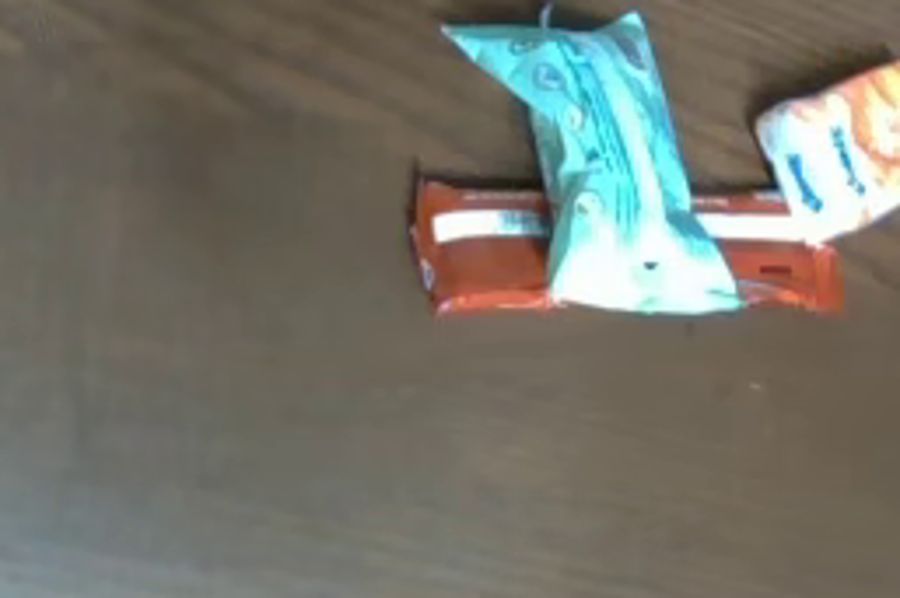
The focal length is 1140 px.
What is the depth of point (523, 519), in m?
0.430
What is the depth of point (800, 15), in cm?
46.5
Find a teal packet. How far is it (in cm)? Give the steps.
Pixel: (639, 260)
Opposite edges: (544, 27), (646, 314)
Span in the image = √((646 − 544)² + (314 − 27)²) = 305 px
Real span ≈ 10.5 cm
Depth = focal length × real span / span in the image = 1140 × 10.5 / 305 = 39.2 cm
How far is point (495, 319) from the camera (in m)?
0.425
